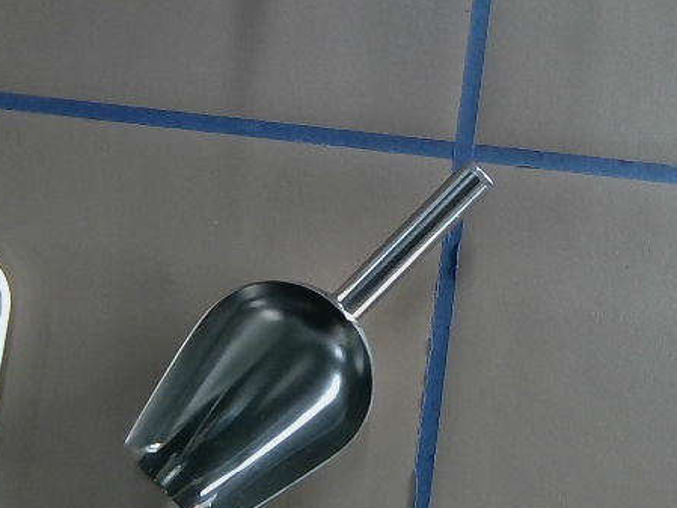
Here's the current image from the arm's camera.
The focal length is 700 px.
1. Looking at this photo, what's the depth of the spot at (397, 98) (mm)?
399 millimetres
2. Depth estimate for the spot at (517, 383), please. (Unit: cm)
38.1 centimetres
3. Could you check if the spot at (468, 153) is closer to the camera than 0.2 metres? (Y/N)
N
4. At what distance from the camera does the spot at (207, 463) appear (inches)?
14.4 inches
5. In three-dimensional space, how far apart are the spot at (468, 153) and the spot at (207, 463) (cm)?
22.2 centimetres
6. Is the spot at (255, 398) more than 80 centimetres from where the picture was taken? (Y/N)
N
